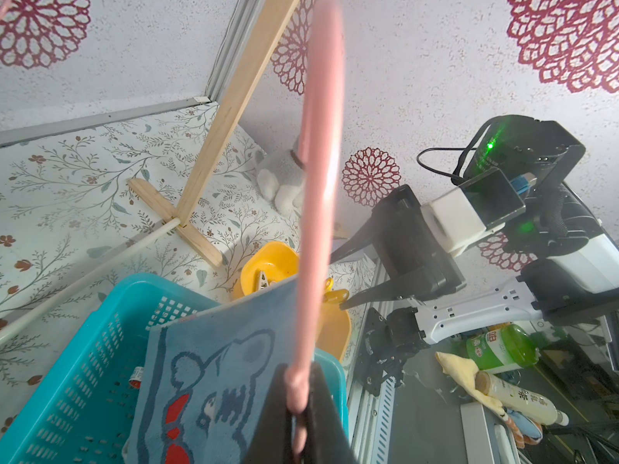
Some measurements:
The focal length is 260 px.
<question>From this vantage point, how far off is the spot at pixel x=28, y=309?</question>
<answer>The spot at pixel x=28, y=309 sits about 31.2 cm away.</answer>
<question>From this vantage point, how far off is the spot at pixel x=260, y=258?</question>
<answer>The spot at pixel x=260, y=258 sits about 51.9 cm away.</answer>
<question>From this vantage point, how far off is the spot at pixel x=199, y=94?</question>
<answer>The spot at pixel x=199, y=94 sits about 77.8 cm away.</answer>
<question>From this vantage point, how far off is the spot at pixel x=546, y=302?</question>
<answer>The spot at pixel x=546, y=302 sits about 42.0 cm away.</answer>
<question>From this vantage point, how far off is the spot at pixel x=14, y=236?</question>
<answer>The spot at pixel x=14, y=236 sits about 33.8 cm away.</answer>
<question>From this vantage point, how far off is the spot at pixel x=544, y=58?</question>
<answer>The spot at pixel x=544, y=58 sits about 54.0 cm away.</answer>
